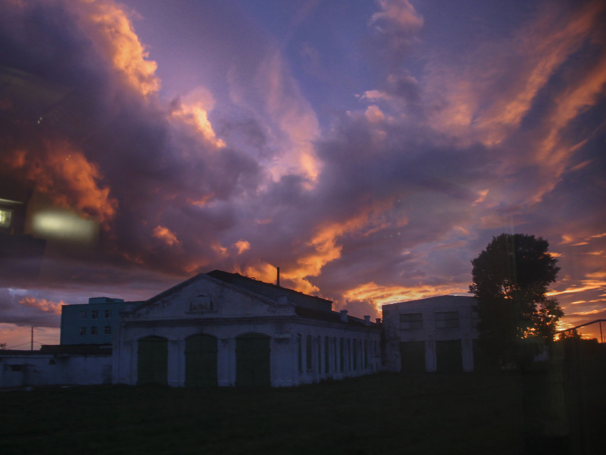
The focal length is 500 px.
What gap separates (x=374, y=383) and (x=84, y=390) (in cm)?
1846

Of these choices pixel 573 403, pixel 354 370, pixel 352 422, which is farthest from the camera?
pixel 354 370

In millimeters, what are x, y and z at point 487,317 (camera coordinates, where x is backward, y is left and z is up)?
(-43344, -16337, -7943)

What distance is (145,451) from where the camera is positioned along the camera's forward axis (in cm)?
1130

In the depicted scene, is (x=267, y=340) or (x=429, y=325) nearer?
(x=267, y=340)

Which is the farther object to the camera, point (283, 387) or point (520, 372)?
point (520, 372)

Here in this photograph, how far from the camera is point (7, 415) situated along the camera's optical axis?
720 inches

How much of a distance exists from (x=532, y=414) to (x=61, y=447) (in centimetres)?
1326

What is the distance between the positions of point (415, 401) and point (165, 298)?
20825 mm

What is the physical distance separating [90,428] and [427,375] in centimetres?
3349

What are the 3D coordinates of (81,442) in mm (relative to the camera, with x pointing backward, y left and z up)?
(-12499, 5522, -5369)

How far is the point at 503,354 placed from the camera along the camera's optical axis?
42473 millimetres

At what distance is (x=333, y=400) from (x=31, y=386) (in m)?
26.7

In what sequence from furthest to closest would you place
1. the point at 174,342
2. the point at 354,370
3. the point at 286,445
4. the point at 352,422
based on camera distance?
the point at 354,370 → the point at 174,342 → the point at 352,422 → the point at 286,445

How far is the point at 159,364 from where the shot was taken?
1362 inches

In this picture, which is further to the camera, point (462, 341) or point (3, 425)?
point (462, 341)

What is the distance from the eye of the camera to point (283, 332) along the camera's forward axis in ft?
104

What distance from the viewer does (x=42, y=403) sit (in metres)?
23.0

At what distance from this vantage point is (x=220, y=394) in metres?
26.3

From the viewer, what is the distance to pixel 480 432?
1259 cm

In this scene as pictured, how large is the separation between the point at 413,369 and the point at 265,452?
42.0 metres

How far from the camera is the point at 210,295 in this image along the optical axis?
1344 inches

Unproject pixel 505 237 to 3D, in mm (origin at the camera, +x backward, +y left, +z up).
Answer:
(-45846, -18974, -982)
